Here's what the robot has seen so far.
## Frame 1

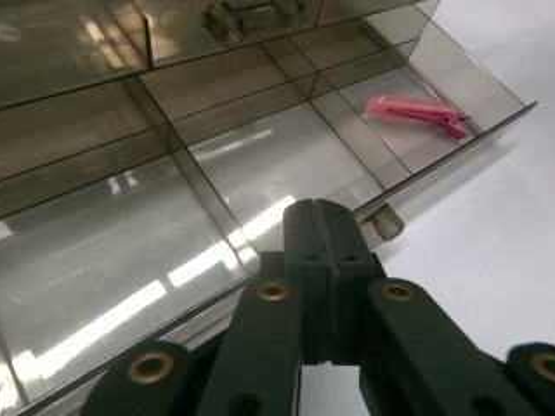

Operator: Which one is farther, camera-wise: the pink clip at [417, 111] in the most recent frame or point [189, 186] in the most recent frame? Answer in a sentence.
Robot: Of the pink clip at [417, 111] in the most recent frame and point [189, 186] in the most recent frame, the one with the larger depth is the pink clip at [417, 111] in the most recent frame.
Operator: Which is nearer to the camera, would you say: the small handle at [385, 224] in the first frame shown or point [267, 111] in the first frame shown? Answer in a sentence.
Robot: Weighing the small handle at [385, 224] in the first frame shown against point [267, 111] in the first frame shown for camera distance, the nearer is the small handle at [385, 224] in the first frame shown.
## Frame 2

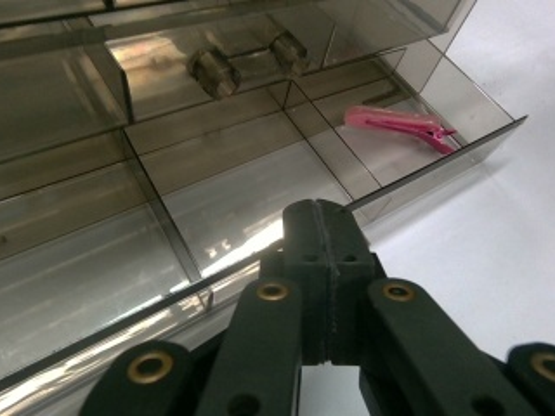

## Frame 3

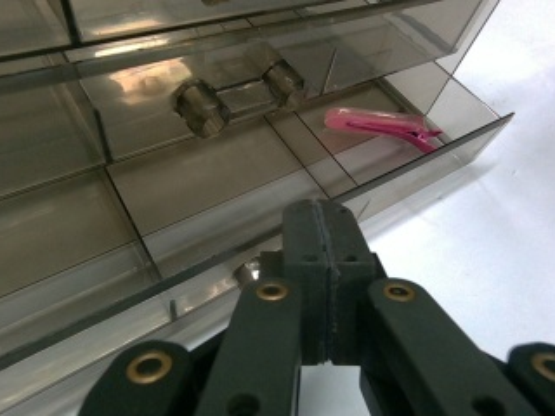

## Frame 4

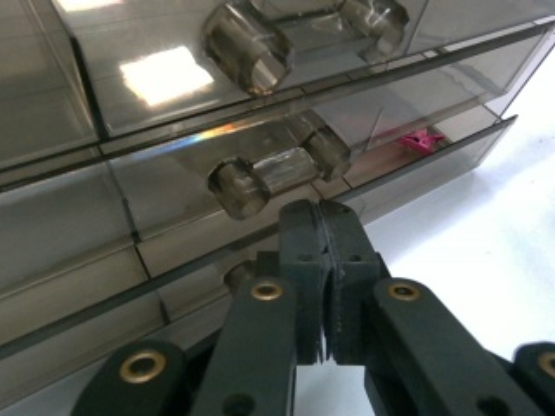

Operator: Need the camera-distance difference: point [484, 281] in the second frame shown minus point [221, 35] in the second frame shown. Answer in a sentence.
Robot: Relative to point [221, 35] in the second frame shown, point [484, 281] in the second frame shown is further back by 1.8 inches.
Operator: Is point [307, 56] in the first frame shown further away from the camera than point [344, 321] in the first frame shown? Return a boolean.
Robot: true
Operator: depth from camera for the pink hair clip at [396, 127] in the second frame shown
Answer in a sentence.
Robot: The distance from the camera to the pink hair clip at [396, 127] in the second frame shown is 7.2 inches.
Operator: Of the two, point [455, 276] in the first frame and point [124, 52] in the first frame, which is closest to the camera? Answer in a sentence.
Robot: Of point [455, 276] in the first frame and point [124, 52] in the first frame, nearest the camera position is point [124, 52] in the first frame.
